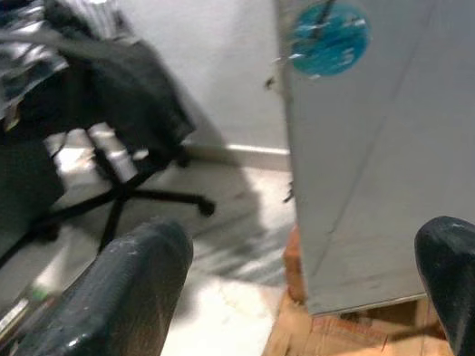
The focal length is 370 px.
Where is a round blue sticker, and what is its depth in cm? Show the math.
Pixel: (328, 36)
Opposite edges: (291, 30), (365, 51)
Span in the image = √((365 - 291)² + (51 - 30)²) = 77 px
Physical span ≈ 7.4 cm
Distance = focal length × physical span / span in the image = 370 × 7.4 / 77 = 35.6 cm
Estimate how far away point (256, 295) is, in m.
0.98
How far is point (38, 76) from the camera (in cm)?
72.1
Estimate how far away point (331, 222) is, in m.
0.52
